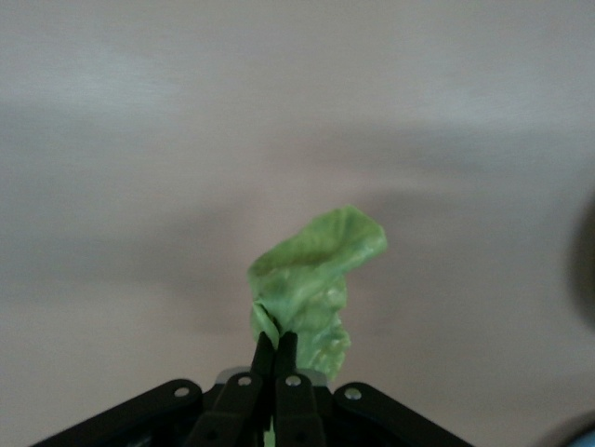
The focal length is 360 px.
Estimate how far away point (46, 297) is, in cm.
28.2
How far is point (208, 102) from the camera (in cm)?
25.3
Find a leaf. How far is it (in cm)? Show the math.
Location: (316, 290)
Edge pixels: (255, 261), (347, 295)
Size in the image = sqrt((347 - 255)^2 + (295 - 261)^2) = 98 px
Real size: about 4.5 cm
Distance from the camera = focal length * real size / size in the image = 360 * 4.5 / 98 = 16.5 cm
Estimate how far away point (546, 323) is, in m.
0.328
